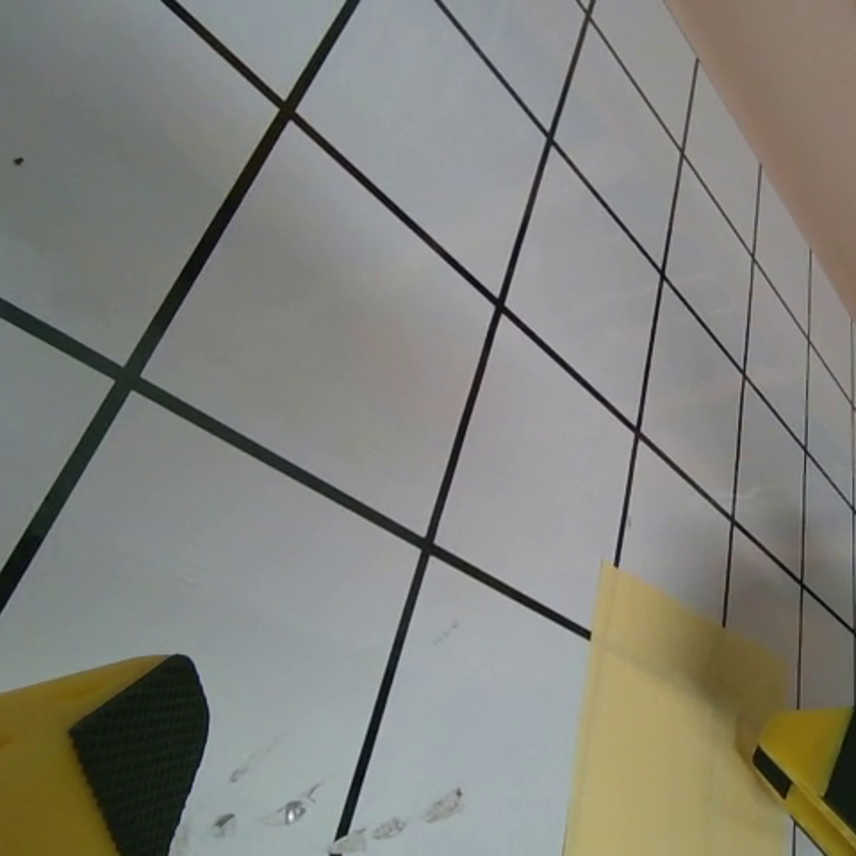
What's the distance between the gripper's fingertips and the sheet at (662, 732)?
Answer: approx. 239 millimeters
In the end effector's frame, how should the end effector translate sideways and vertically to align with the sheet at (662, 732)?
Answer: right: 54 millimeters; down: 181 millimeters
